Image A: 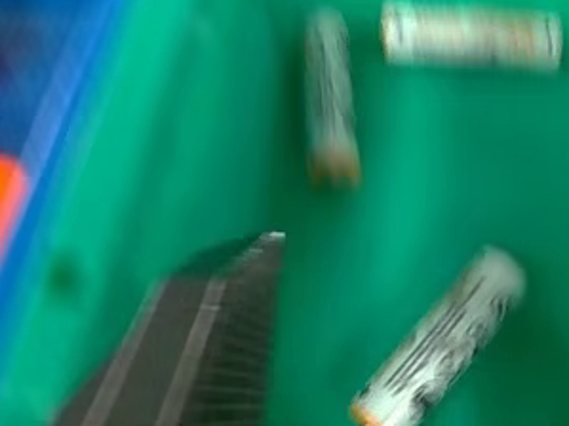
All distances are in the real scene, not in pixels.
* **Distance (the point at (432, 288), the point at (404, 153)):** 4.5 centimeters
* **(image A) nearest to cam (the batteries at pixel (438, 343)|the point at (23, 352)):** The point at (23, 352)
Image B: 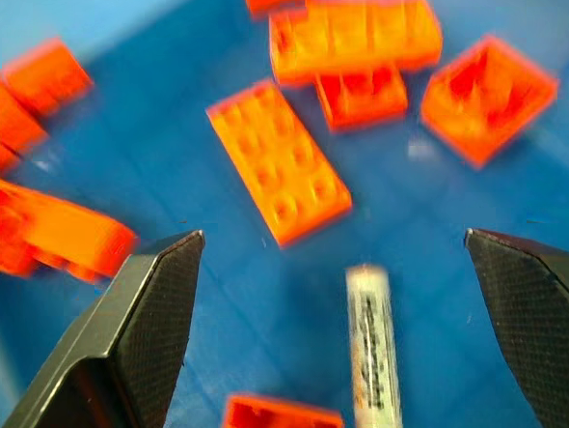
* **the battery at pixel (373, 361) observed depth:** 12.3 centimeters
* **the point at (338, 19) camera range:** 15.6 centimeters
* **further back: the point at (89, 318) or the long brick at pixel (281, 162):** The long brick at pixel (281, 162)
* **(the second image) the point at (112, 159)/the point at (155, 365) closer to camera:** The point at (155, 365)
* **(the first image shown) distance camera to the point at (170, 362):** 6.8 centimeters
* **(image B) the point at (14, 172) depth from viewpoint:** 17.1 centimeters
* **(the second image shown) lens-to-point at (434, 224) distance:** 14.4 centimeters
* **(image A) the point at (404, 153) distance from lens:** 23.1 centimeters
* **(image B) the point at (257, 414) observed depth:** 11.3 centimeters
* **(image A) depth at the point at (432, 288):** 21.1 centimeters
